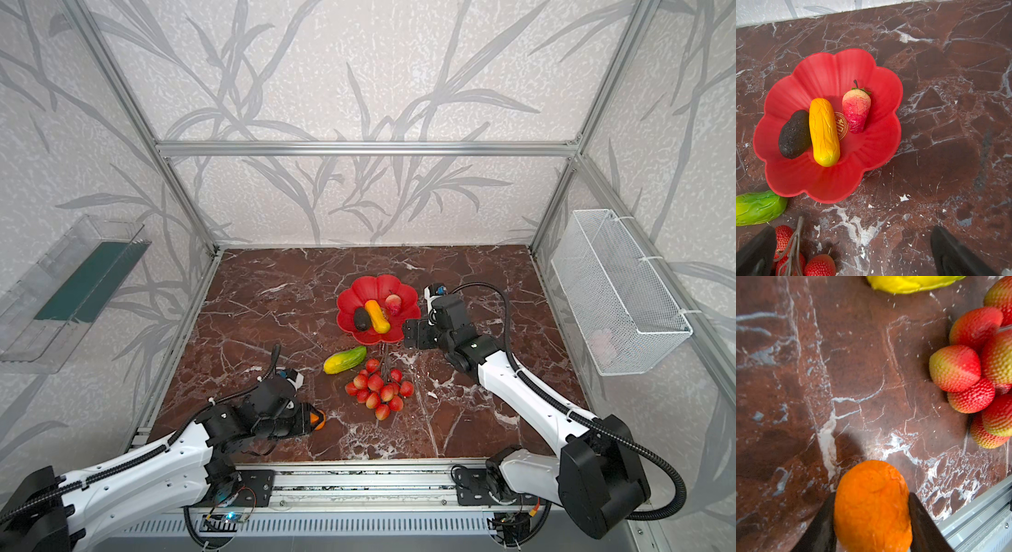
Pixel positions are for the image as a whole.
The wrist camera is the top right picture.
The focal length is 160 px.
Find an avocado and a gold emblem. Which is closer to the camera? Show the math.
Avocado: at (794, 135), depth ≈ 25.3 cm
Gold emblem: at (841, 125), depth ≈ 29.6 cm
Depths: 25.3 < 29.6
Answer: avocado
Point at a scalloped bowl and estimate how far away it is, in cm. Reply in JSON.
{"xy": [827, 69], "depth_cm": 30.7}
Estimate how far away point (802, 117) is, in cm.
27.6
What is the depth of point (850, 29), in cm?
38.0
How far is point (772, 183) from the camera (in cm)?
23.9
